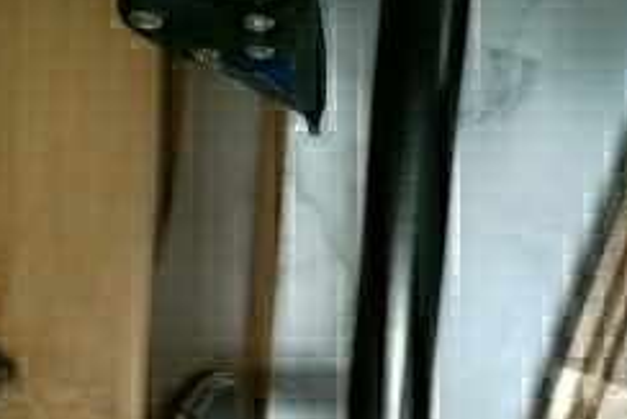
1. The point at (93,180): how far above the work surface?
12.5 centimetres
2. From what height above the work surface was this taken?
26.8 centimetres
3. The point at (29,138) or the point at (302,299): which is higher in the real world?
the point at (29,138)
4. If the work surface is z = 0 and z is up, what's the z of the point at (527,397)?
0.0 centimetres
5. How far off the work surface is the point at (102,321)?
12.5 centimetres
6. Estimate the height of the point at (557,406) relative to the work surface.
1.5 centimetres
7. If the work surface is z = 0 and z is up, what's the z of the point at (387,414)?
8.2 centimetres
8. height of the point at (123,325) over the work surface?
12.5 centimetres
